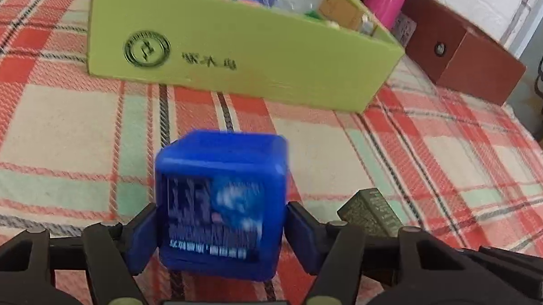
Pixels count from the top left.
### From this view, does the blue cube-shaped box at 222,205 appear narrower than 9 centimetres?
Yes

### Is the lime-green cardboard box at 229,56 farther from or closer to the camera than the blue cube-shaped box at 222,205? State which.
Farther

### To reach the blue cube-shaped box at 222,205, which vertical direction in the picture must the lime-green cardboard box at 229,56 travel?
Down

